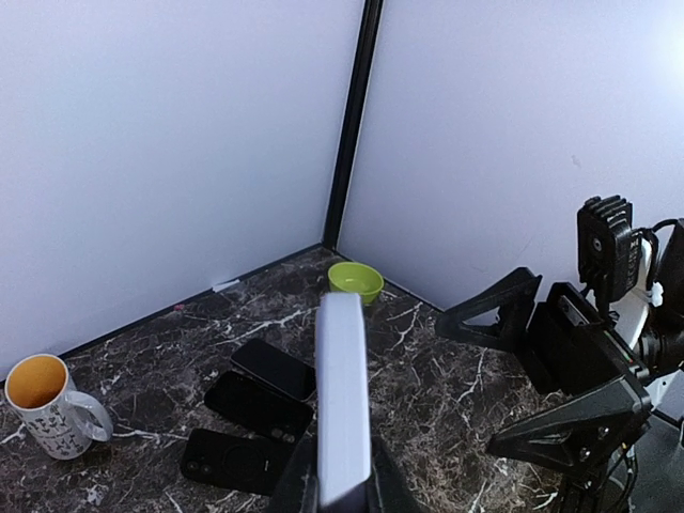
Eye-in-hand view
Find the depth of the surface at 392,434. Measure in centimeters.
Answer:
48.5 centimeters
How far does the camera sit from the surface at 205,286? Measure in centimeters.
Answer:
72.2 centimeters
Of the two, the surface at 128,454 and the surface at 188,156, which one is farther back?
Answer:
The surface at 188,156
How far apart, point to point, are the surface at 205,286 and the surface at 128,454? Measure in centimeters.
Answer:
39.8 centimeters
